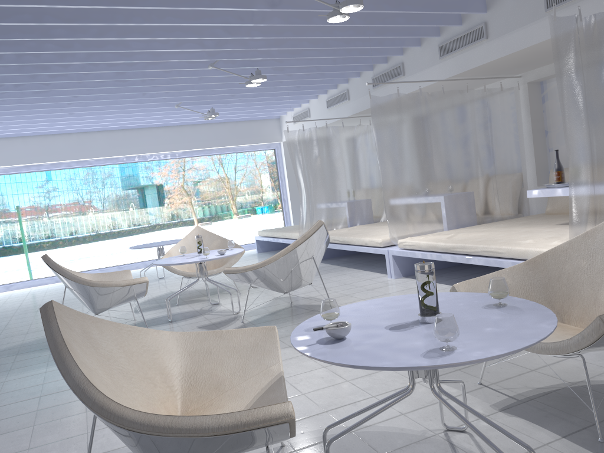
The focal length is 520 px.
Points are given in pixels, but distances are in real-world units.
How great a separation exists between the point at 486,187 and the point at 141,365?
480 cm

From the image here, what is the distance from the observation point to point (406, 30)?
215 inches

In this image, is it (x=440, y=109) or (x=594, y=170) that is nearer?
(x=594, y=170)

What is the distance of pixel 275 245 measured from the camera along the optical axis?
9.47 m

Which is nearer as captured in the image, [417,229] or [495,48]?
[495,48]

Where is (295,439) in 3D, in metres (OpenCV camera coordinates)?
(-0.03, 0.87, 2.13)

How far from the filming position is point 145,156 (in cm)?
933

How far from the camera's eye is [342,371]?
284cm

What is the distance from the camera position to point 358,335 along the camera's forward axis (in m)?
1.61

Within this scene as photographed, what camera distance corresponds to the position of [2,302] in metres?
7.32

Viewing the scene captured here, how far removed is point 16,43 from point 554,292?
4449 millimetres

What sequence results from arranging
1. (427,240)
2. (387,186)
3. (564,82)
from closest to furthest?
(564,82) < (427,240) < (387,186)

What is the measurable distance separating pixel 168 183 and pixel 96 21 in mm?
7280

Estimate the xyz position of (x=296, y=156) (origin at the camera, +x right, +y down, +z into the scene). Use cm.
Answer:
(-8, -98, 730)

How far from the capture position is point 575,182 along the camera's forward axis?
3.33 m

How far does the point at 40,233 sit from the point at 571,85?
31.9 feet

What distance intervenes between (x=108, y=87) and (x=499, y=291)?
5.43 m

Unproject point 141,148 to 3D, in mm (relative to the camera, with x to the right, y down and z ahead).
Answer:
(-2817, -1360, 9169)

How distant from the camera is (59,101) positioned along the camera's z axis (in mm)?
6409

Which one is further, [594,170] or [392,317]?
[594,170]

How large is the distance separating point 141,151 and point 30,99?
2930 mm

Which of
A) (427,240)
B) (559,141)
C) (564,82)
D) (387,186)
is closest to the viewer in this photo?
(564,82)

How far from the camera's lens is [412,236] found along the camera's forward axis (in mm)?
5430
